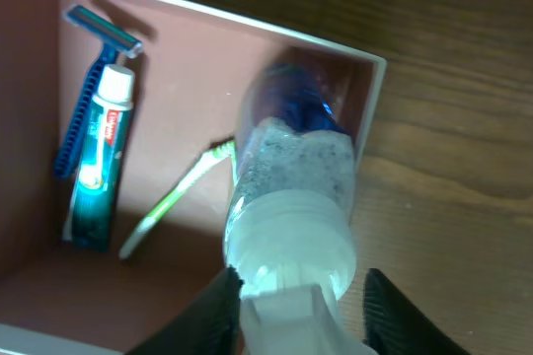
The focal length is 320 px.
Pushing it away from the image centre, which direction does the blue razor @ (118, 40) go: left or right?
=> Left.
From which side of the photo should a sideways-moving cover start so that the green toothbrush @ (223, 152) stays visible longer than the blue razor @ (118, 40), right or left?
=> Left.
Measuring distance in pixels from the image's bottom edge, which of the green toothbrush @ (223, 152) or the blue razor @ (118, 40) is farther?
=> The blue razor.
